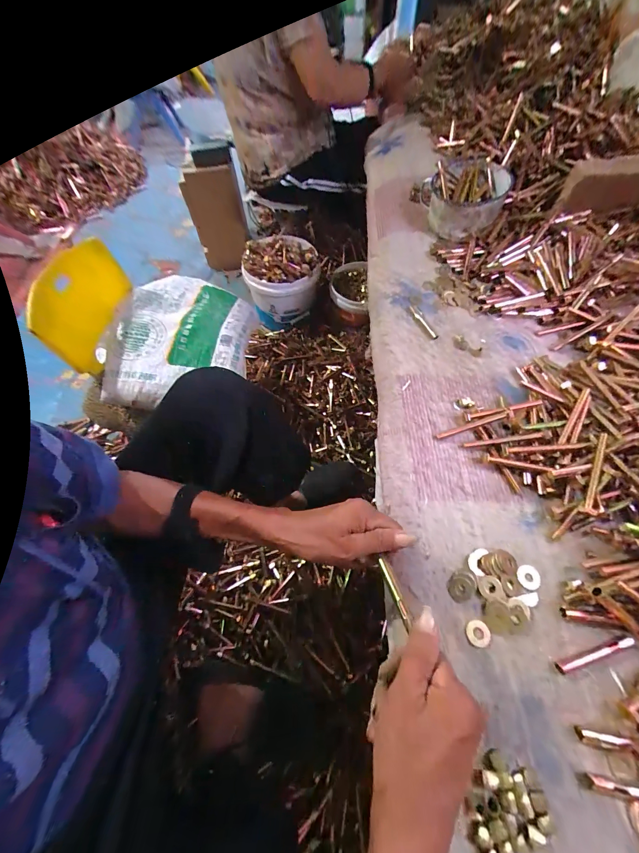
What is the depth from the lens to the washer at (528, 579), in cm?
36.1
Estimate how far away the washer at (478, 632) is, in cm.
33.1
